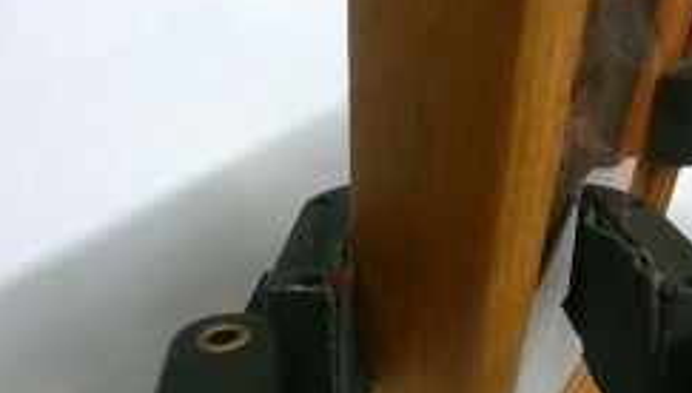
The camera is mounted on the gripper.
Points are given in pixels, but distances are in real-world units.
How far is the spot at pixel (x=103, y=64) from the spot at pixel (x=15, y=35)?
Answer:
approximately 3.7cm
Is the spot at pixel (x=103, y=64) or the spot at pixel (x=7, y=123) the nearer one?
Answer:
the spot at pixel (x=7, y=123)
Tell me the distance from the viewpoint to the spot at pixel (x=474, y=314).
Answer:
approximately 7.2cm
